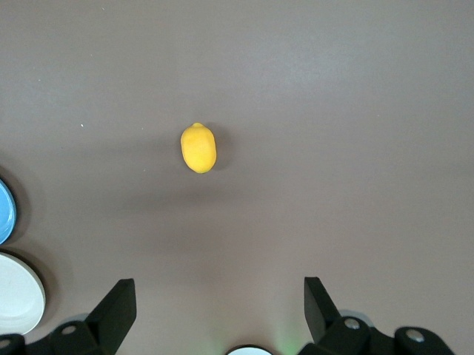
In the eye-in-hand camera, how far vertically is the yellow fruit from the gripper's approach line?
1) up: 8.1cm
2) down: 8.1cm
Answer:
1) up: 8.1cm
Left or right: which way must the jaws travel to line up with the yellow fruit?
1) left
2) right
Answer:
1) left
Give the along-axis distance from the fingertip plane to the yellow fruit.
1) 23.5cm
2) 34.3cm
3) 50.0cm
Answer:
2) 34.3cm
